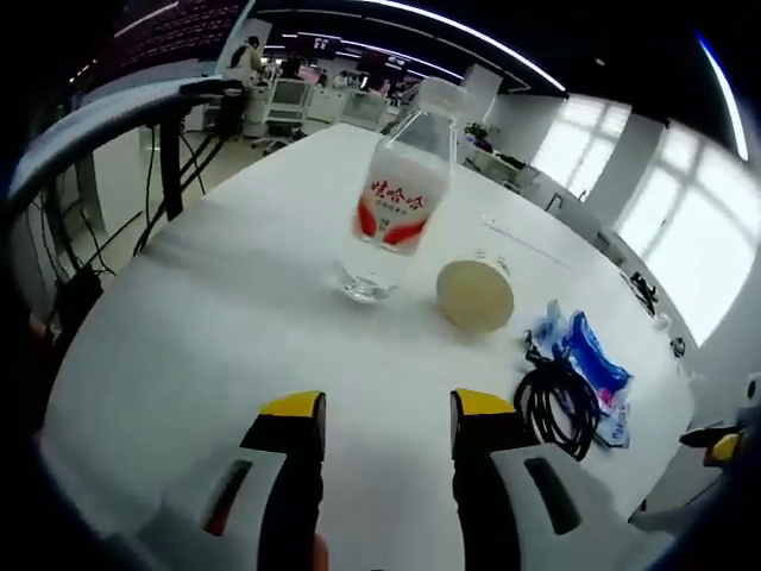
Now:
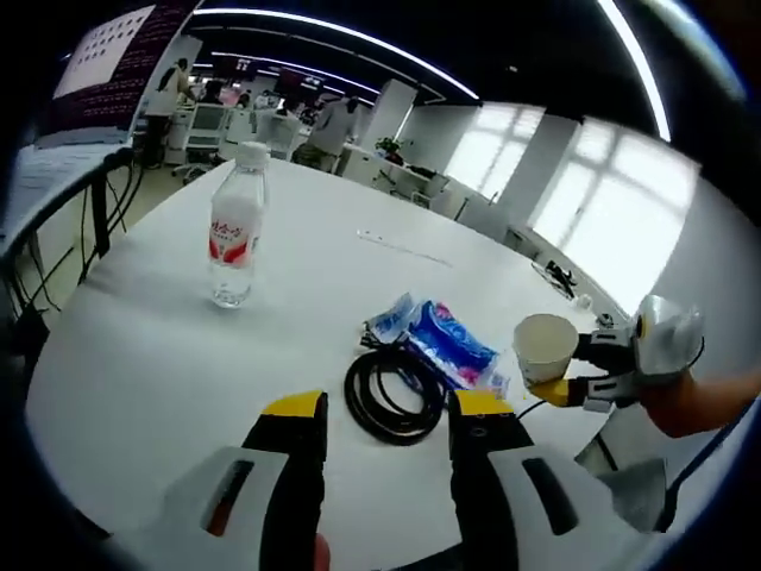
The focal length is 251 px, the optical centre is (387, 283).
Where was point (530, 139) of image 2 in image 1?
[618, 138]
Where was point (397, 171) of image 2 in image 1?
[485, 159]
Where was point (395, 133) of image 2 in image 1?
[481, 120]
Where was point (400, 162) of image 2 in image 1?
[489, 149]
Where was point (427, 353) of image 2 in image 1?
[578, 372]
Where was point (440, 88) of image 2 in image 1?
[525, 77]
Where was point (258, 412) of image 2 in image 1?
[420, 455]
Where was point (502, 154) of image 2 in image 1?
[590, 151]
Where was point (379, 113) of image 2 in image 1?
[465, 98]
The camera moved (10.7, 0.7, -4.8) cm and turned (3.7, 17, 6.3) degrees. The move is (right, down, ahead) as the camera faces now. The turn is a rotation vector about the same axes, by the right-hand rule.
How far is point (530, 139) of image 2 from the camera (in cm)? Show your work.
Match in image 1: (618, 138)
Lens distortion: too large to triangulate
Depth by eye ≈ 275.5 cm
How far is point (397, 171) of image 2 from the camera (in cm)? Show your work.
Match in image 1: (485, 159)
Lens distortion: too large to triangulate
Depth by eye ≈ 347.5 cm
